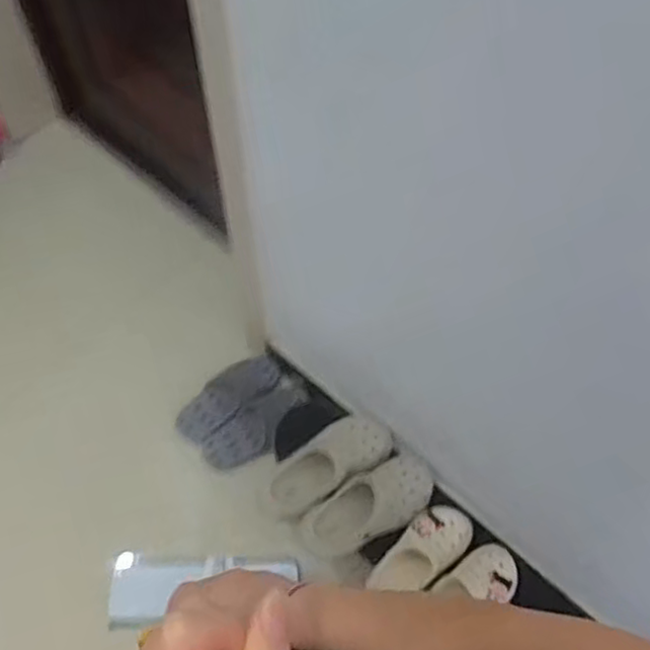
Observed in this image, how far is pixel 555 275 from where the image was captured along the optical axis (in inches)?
26.31

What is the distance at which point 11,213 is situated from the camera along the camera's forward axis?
5.698 ft

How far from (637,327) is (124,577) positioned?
1.074 meters

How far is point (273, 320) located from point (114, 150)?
79.8 centimetres

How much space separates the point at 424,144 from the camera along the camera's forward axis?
0.780m

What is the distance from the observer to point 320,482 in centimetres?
124.0

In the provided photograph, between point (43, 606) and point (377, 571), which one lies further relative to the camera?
point (43, 606)

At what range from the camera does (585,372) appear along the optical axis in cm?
67.2

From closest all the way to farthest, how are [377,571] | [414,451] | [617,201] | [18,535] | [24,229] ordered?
[617,201] < [377,571] < [414,451] < [18,535] < [24,229]

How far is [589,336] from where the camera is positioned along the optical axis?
648 mm

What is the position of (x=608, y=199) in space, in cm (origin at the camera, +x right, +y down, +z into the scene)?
(24.6, -10.8, 58.9)

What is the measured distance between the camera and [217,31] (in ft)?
2.673

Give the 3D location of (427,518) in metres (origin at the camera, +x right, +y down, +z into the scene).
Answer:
(0.186, 0.350, 1.225)

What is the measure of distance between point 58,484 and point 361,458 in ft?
2.262

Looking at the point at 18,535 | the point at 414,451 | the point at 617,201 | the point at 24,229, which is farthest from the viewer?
the point at 24,229

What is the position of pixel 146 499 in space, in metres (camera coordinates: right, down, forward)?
(-0.376, 0.368, 1.429)

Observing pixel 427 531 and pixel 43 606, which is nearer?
pixel 427 531

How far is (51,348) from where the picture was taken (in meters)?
1.652

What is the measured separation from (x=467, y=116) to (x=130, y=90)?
112.9 cm

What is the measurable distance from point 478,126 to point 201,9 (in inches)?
14.06

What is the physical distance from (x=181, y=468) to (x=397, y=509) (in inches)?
18.92

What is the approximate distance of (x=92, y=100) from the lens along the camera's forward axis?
173.2cm

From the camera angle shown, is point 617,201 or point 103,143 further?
point 103,143
